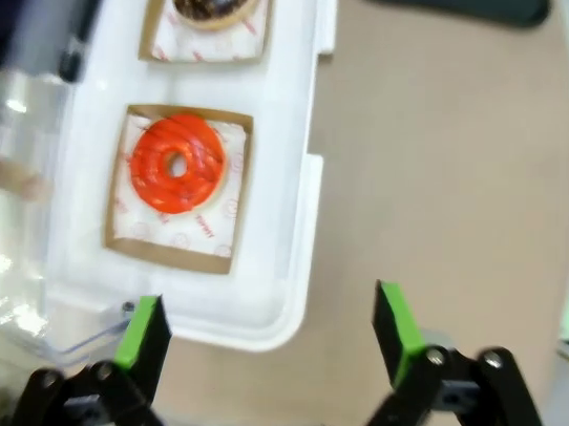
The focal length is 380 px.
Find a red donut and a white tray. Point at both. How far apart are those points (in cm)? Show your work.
Red donut: at (183, 135), depth ≈ 34.1 cm
White tray: at (68, 283), depth ≈ 38.2 cm
Difference across the image ≈ 20.7 cm
Depth difference = 38.2 - 34.1 = 4.1 cm
Distance = √(difference across the image² + depth difference²) = √(20.7² + 4.1²) = 21.1 cm
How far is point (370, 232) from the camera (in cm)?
34.2
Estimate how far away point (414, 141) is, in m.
0.340
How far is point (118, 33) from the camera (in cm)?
41.0
